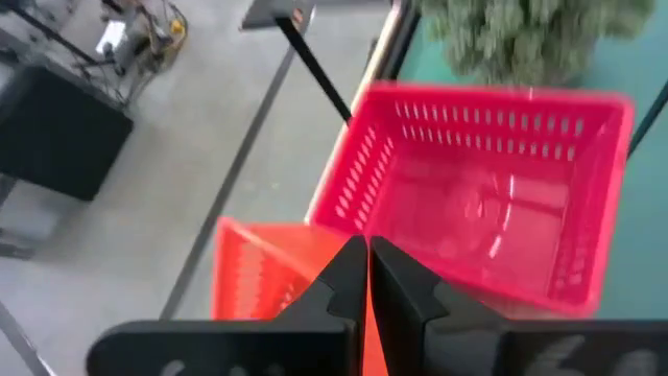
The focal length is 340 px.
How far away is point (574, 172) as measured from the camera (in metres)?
0.216

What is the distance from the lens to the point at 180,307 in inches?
55.29

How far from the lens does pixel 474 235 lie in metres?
0.238

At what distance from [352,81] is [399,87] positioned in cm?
134.5

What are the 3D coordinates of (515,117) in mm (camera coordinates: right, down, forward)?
(110, -46, 208)

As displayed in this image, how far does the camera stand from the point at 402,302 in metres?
0.070

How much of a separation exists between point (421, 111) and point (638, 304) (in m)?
0.192

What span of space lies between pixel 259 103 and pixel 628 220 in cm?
165.1

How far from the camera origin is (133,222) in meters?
1.755

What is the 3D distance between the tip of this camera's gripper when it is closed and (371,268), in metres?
0.017

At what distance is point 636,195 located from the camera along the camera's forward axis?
241 millimetres

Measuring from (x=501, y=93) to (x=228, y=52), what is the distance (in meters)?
2.099

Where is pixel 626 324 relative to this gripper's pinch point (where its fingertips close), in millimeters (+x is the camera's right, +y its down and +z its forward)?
(21, -5, -74)

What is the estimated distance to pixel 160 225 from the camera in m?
1.657

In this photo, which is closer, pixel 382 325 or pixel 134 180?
pixel 382 325

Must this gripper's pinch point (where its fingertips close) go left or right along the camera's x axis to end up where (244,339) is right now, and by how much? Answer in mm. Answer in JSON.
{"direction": "left", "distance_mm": 20}

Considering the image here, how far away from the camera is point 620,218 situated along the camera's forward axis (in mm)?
240

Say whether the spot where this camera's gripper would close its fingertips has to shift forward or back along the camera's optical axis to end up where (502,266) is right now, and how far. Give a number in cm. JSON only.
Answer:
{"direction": "forward", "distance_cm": 11.2}

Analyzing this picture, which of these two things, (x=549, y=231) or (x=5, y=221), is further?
(x=5, y=221)

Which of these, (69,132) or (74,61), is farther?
(74,61)

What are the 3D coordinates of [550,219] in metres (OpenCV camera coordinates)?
(0.140, 0.019, 0.219)

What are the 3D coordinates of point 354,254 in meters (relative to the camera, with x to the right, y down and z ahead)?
(0.005, 0.017, 0.090)

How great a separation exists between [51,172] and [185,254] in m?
0.948

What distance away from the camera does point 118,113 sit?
2.005 metres

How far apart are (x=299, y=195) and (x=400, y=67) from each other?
1061mm

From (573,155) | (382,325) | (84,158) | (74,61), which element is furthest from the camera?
(74,61)

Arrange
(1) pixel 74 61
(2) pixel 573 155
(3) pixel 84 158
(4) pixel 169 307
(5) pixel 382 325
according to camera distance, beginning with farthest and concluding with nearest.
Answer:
(1) pixel 74 61 > (3) pixel 84 158 > (4) pixel 169 307 > (2) pixel 573 155 > (5) pixel 382 325
